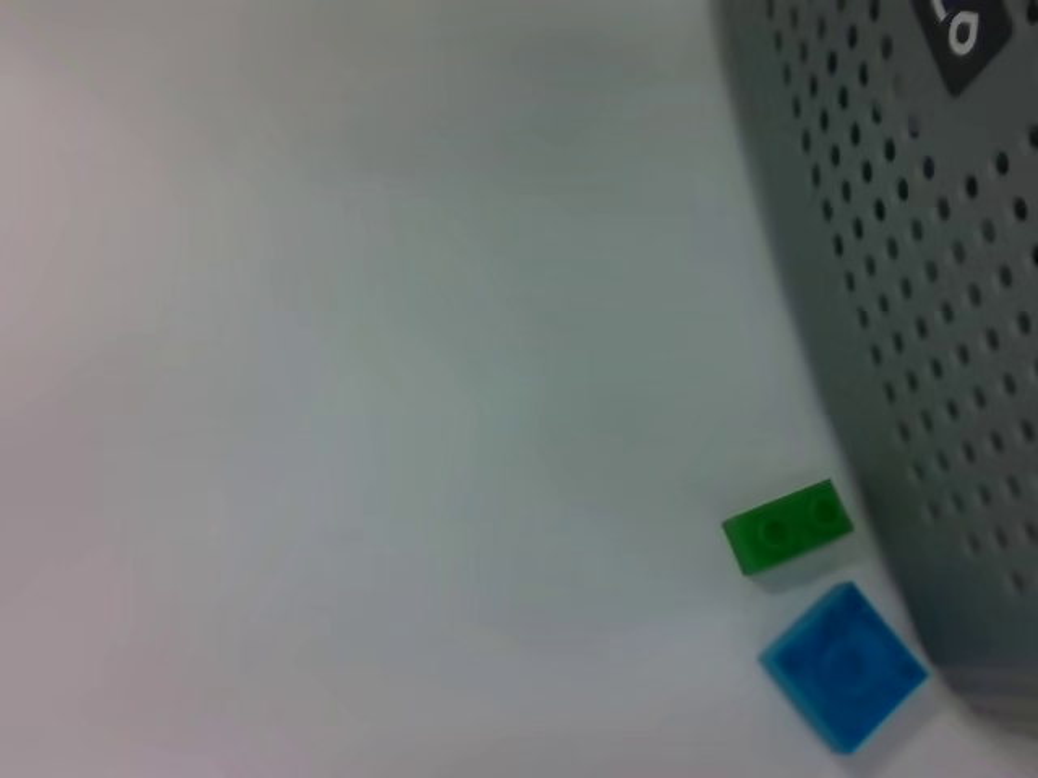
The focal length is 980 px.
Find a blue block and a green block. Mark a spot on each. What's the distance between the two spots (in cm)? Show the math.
Blue block: at (837, 663), depth ≈ 26.3 cm
Green block: at (805, 519), depth ≈ 27.1 cm
Difference across the image ≈ 3.8 cm
Depth difference = 27.1 − 26.3 = 0.8 cm
Total distance = √(difference across the image² + depth difference²) = √(3.8² + 0.8²) = 3.9 cm
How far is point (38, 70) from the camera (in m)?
0.28
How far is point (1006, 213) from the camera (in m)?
0.20
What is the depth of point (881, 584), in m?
0.28
